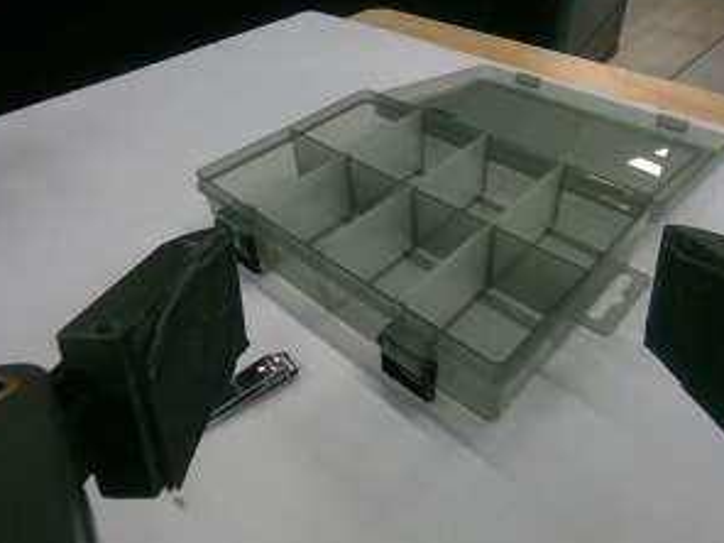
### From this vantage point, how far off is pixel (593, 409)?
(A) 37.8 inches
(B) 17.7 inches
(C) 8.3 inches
C

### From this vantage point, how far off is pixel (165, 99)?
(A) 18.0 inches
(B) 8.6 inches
A

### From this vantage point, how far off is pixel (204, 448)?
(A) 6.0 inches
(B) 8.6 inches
B

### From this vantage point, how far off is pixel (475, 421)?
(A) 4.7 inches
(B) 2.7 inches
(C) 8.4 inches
C

